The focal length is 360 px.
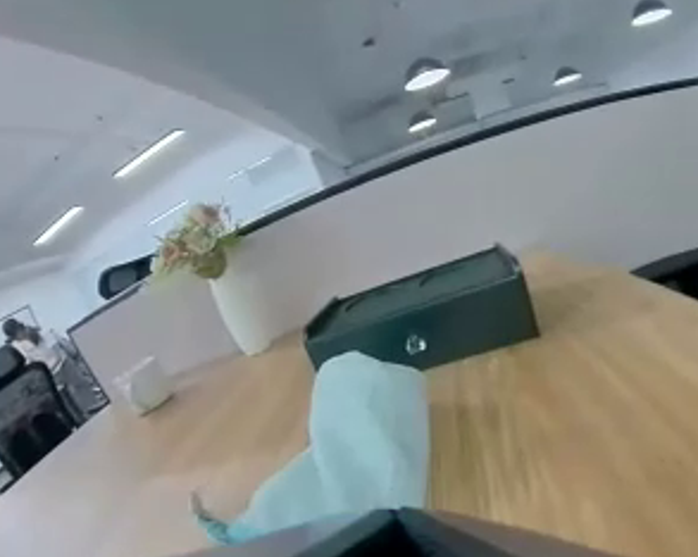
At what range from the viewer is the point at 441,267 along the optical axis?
17.93 inches

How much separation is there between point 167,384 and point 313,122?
176.44 inches

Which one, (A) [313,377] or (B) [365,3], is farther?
(B) [365,3]

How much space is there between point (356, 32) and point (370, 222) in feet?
13.682

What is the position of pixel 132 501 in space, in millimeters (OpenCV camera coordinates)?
(-254, 241, 332)

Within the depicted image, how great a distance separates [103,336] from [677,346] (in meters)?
1.174

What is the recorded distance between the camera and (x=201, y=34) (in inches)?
84.60

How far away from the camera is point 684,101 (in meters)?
0.548

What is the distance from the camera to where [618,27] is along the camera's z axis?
370.1 cm

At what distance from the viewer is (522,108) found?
210.48 inches

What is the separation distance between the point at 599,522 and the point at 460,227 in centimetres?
62.0

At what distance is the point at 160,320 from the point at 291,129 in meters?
3.528

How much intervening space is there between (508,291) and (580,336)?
0.267 ft

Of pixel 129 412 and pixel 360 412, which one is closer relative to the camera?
pixel 360 412

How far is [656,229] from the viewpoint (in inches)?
24.15

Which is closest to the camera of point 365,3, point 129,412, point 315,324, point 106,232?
point 315,324

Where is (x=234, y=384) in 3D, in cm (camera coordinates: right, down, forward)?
(-20.1, 17.9, 59.6)

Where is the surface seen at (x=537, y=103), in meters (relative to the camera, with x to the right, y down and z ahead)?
(3.025, -3.019, 5.285)

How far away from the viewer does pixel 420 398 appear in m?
0.234

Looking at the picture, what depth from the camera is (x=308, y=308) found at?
2.560 ft

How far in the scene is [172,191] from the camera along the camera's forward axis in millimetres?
4931

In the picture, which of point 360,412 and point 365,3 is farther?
point 365,3

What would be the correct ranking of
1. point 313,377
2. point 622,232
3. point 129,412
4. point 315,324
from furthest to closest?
point 129,412 → point 622,232 → point 313,377 → point 315,324
